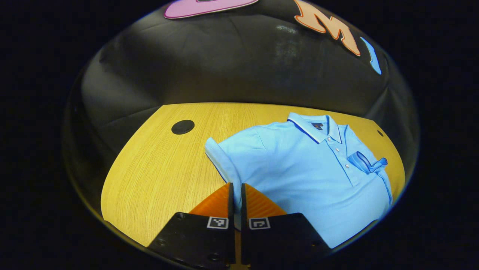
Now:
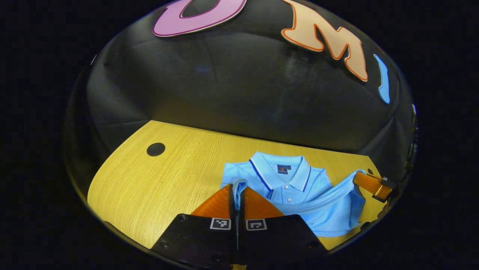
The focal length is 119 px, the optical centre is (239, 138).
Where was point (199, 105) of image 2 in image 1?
[222, 77]
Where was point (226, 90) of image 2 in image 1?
[249, 61]
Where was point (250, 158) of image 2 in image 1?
[287, 118]
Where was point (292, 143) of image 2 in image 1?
[310, 108]
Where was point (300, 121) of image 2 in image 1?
[315, 87]
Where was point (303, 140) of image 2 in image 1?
[319, 105]
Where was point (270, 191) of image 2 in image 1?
[318, 144]
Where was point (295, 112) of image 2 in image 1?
[309, 79]
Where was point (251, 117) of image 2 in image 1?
[274, 84]
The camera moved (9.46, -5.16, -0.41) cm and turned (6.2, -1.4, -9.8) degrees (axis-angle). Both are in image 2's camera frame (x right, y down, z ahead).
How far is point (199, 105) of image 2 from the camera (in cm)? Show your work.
Same point in image 1: (222, 77)
Lens distortion: too large to triangulate
Depth by eye ≈ 28.7 cm
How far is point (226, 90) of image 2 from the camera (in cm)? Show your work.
Same point in image 1: (249, 61)
Lens distortion: too large to triangulate
Depth by eye ≈ 26.0 cm
